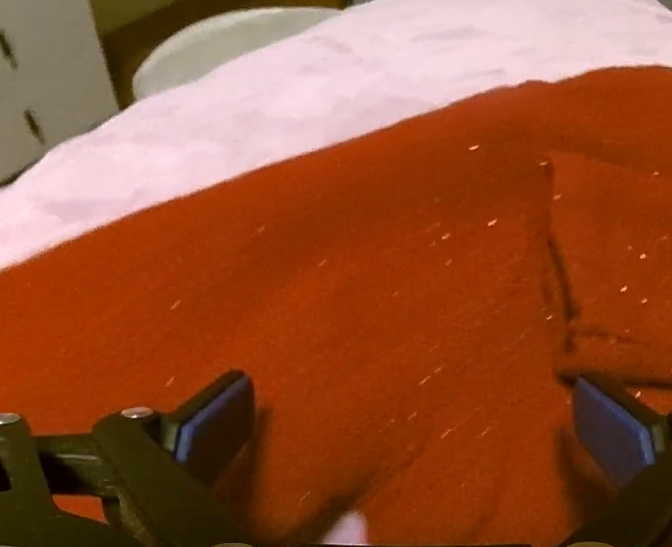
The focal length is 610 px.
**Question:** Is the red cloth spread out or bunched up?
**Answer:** Mostly spread out

**Question:** Depth of point 654,46 from the viewer?
**Answer:** 36.1 cm.

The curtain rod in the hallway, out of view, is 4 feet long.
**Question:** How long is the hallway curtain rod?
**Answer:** The hallway curtain rod is 4 feet long.

**Question:** Could you estimate how far the dark red knit garment near 409,249 is from the camera?
**Answer:** 22.0 cm.

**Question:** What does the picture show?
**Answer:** A gripper with two blue-padded fingers is over a large red-orange cloth with small shiny flecks, with a pale pink surface behind it.

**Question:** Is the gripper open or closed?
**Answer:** The gripper is open.

